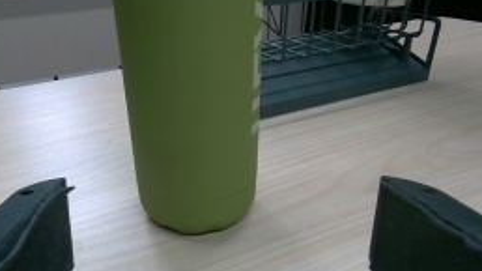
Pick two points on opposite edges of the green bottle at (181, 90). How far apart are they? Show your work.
True span ≈ 6.6 cm
Endpoints: (126, 90), (258, 90)
Span in the image = 258 − 126 = 132 px
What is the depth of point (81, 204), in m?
0.266
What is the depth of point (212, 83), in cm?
18.6
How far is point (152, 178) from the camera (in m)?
0.221
